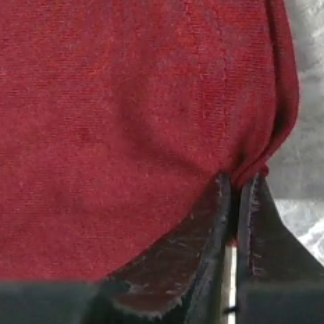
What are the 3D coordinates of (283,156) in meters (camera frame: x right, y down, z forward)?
(0.032, -0.001, 0.144)

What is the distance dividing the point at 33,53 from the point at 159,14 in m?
0.04

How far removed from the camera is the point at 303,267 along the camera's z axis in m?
0.08

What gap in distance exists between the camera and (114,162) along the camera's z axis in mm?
154

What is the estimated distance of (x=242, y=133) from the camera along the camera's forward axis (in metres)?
0.14

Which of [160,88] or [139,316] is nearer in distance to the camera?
[139,316]

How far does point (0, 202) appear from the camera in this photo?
17.3cm

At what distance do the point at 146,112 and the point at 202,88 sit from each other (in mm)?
17

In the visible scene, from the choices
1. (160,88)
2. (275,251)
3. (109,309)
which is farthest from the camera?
(160,88)

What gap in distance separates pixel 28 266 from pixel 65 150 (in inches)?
1.80

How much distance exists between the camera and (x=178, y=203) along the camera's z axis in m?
0.15

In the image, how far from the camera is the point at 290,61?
0.417ft

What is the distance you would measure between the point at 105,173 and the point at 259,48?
0.187 ft

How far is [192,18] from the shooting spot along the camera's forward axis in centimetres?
12.8

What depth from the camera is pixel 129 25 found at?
135mm

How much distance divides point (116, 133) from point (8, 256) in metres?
0.06

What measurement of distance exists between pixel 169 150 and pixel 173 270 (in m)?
0.07

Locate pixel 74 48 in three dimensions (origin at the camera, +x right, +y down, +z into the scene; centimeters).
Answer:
(-2.2, -2.9, 14.3)

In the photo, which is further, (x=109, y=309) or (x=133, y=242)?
(x=133, y=242)

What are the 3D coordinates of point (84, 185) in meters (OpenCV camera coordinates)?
(-0.021, 0.006, 0.161)

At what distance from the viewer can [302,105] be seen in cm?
13.5

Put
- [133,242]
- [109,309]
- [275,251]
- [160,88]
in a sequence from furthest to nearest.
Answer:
1. [133,242]
2. [160,88]
3. [275,251]
4. [109,309]

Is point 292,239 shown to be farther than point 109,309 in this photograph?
Yes
